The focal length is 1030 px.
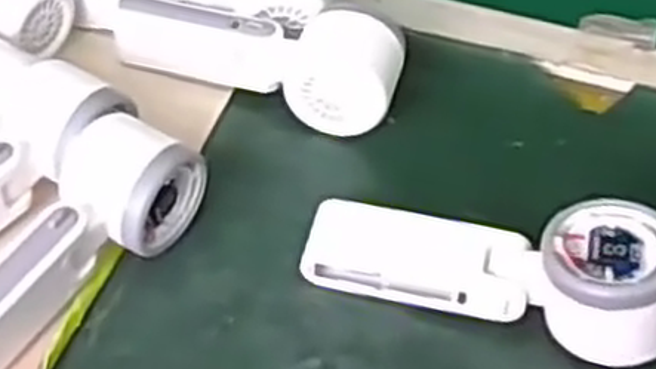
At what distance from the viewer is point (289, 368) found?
0.485 metres

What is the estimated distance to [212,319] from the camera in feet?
1.641

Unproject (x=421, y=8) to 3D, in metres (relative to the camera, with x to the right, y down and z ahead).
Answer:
(0.058, -0.112, 0.665)

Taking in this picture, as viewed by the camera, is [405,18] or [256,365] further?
[405,18]

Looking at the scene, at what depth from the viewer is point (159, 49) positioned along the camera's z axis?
595mm

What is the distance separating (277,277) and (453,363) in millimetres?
91

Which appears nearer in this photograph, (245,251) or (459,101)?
(245,251)

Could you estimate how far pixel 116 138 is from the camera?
0.497 m

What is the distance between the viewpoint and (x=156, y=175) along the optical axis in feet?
1.591

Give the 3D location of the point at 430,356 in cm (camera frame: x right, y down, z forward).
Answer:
(4.6, 7.9, 49.8)

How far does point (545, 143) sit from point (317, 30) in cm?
14.1

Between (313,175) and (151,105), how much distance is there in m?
0.130

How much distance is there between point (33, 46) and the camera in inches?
23.30

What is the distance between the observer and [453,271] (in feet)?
1.661

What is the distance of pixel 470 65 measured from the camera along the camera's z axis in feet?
2.045

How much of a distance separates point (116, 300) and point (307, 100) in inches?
6.09

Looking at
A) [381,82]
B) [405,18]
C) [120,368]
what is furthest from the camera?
[405,18]

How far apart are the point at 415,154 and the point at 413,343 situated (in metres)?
0.122

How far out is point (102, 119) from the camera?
1.650 feet

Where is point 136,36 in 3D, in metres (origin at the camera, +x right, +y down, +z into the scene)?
(-0.111, -0.086, 0.594)

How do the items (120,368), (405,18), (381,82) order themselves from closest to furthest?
(120,368) < (381,82) < (405,18)

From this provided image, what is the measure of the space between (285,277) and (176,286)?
0.053 metres

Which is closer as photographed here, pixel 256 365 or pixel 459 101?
pixel 256 365
